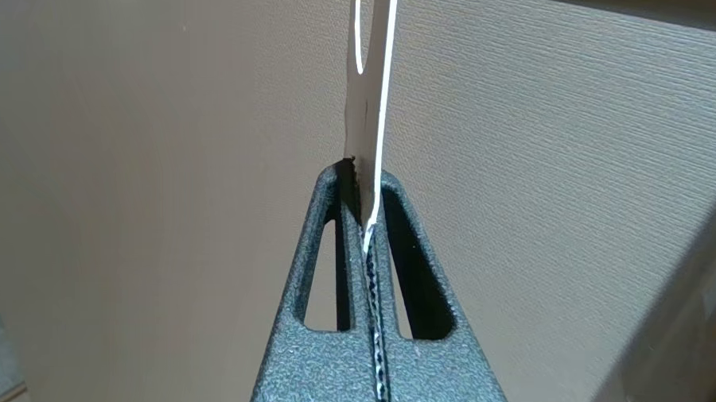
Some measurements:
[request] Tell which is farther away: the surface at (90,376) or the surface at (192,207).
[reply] The surface at (90,376)
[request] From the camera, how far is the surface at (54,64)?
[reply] 0.394 meters
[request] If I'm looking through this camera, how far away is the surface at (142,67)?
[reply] 0.321 meters
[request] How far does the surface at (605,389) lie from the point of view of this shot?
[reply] 0.217 meters
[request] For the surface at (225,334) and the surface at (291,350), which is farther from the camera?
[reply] The surface at (225,334)
